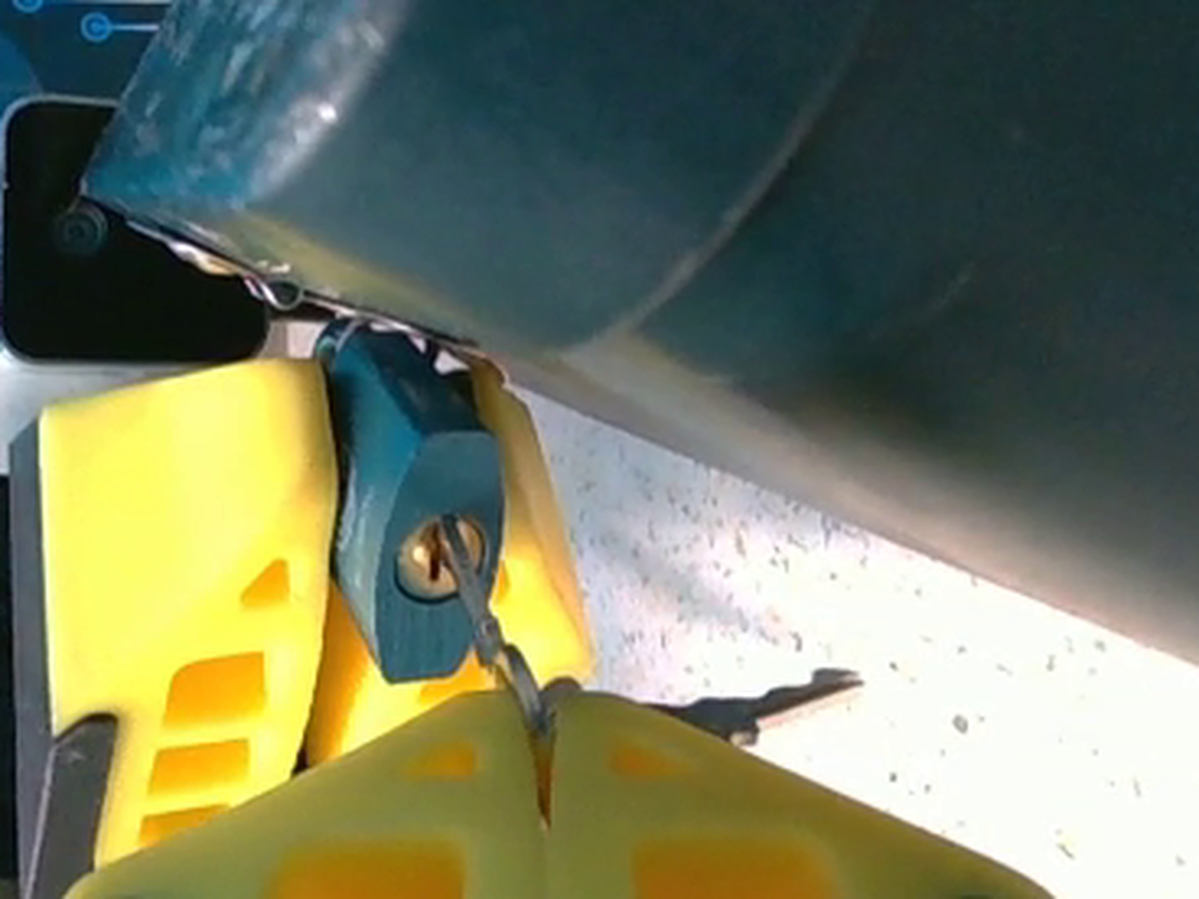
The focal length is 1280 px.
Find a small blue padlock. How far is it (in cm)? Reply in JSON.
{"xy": [402, 486], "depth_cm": 10.9}
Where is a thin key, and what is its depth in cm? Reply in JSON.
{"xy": [474, 607], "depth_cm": 11.4}
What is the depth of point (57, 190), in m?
0.191
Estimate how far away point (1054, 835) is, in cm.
18.1
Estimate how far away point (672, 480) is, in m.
0.289
